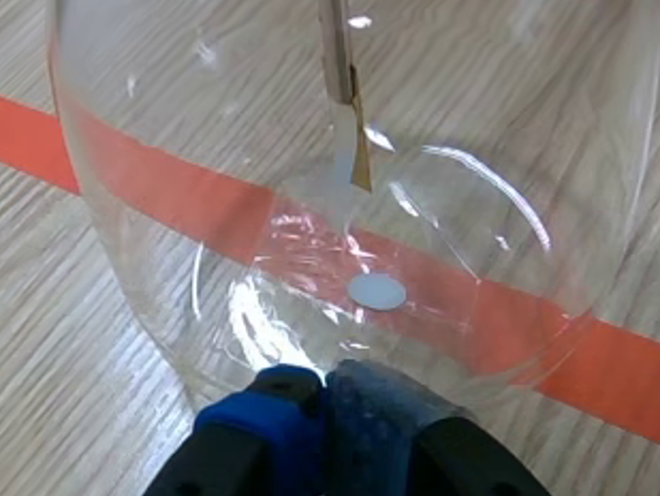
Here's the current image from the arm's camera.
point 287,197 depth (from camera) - 19.7 cm
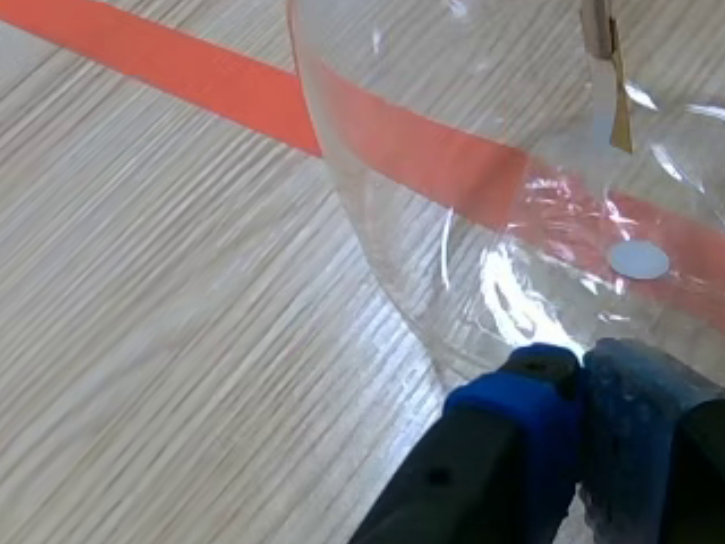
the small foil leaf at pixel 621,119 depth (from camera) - 19.0 cm
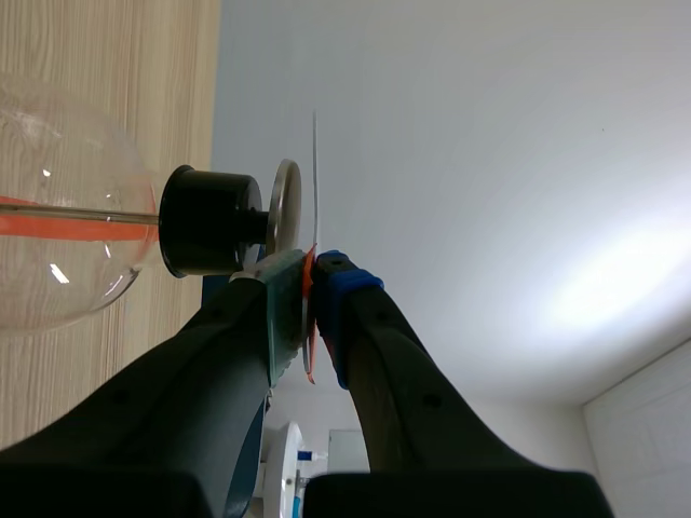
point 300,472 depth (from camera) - 229.9 cm
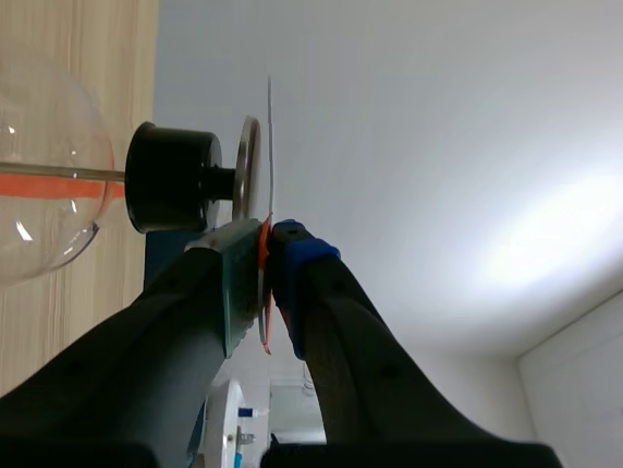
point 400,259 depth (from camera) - 179.3 cm
